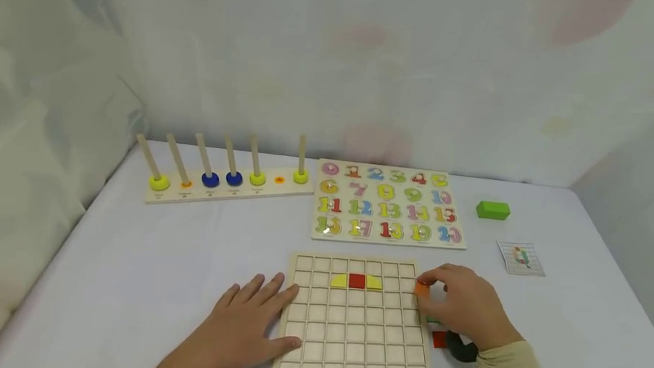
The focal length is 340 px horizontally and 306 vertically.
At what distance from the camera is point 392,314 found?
1.734 feet

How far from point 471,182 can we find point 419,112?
0.851 ft

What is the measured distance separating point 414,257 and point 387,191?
0.178 m

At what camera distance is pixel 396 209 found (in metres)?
0.686

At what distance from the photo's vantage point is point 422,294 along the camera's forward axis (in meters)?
0.518

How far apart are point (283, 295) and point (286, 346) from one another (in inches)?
3.03

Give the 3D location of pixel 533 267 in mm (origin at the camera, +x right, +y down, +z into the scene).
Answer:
(403, 181, 614)

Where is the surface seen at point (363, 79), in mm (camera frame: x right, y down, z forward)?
(71, -220, 648)

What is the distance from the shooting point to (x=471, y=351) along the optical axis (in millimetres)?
441

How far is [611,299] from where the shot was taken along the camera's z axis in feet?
1.892

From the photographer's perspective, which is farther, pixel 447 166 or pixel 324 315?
pixel 447 166

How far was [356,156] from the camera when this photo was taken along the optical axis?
768mm

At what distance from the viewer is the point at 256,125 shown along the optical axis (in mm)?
724

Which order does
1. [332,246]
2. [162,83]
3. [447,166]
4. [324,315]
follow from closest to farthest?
[324,315] → [332,246] → [162,83] → [447,166]

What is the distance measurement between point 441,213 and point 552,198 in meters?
0.328

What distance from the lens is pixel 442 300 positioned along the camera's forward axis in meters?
0.470

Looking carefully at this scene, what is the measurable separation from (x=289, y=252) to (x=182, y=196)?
0.234 m

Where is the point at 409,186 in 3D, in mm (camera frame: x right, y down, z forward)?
(184, 6, 738)

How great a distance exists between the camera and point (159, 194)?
661mm

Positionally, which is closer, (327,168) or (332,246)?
(332,246)

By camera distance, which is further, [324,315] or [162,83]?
[162,83]

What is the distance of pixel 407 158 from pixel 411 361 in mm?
457

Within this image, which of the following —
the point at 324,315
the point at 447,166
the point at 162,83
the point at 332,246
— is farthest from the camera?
the point at 447,166
